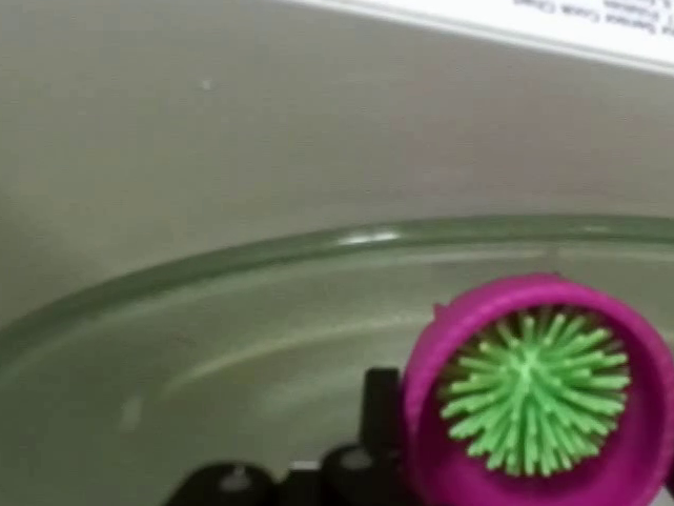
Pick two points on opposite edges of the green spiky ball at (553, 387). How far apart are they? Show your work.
Real size ≈ 3.9 cm
Endpoints: (444, 419), (626, 367)
Apparent size = √((626 - 444)² + (419 - 367)²) = 189 px
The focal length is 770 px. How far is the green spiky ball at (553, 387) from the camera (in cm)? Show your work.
Depth = focal length · real size / apparent size = 770 · 3.9 / 189 = 15.9 cm
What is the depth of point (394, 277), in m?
0.19
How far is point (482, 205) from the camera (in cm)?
18.4
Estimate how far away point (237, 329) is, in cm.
20.9
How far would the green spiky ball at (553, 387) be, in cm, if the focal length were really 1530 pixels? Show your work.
Depth = focal length · real size / apparent size = 1530 · 3.9 / 189 = 31.6 cm
